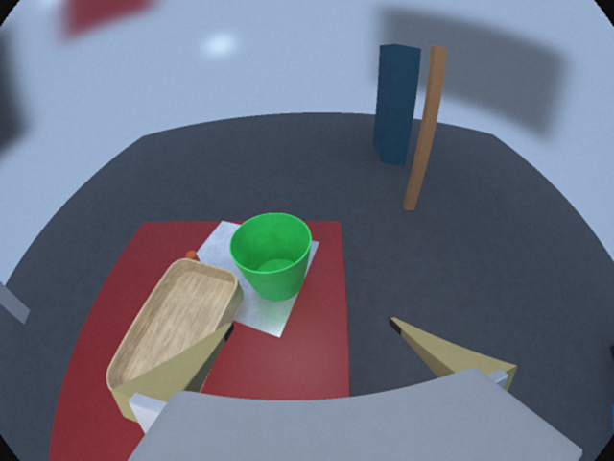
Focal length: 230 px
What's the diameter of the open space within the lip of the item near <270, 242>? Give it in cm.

16.3

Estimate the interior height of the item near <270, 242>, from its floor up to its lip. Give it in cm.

13.6

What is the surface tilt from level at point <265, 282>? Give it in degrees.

82

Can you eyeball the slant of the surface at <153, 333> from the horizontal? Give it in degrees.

0

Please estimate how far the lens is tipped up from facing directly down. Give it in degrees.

47

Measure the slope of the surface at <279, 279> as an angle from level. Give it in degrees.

83

